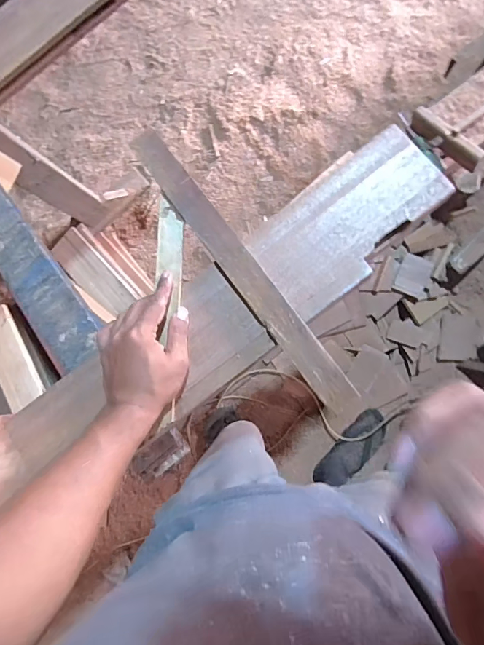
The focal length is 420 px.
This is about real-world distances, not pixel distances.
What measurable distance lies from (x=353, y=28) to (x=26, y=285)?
1314 millimetres

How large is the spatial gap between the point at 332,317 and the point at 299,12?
102.3 cm

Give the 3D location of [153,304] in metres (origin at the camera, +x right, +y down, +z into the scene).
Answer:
(-0.101, -0.021, 0.485)

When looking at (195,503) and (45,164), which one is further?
(45,164)

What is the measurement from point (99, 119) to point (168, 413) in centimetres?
134.8

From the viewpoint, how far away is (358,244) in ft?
1.592

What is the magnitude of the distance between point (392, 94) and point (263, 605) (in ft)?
4.673

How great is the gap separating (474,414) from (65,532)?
34.2 cm

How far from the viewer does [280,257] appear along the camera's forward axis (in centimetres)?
50.1

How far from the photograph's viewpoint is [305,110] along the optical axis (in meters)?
1.344

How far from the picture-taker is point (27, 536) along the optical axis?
0.335 meters

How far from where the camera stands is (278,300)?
485 millimetres

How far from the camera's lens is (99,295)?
124.9 centimetres

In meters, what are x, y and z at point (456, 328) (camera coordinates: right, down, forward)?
(0.621, 0.018, 1.213)

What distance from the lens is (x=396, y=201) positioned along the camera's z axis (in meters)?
0.483

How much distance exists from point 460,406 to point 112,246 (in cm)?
138.6

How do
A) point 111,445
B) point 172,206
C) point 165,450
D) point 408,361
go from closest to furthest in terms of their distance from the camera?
1. point 111,445
2. point 172,206
3. point 165,450
4. point 408,361

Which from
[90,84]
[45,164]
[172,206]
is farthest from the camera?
[90,84]

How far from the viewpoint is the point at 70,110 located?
1491 millimetres

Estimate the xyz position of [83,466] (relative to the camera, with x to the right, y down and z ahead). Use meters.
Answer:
(-0.148, 0.134, 0.397)

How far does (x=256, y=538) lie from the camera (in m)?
0.310

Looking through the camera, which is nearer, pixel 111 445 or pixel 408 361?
pixel 111 445

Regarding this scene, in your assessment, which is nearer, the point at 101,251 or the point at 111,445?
the point at 111,445
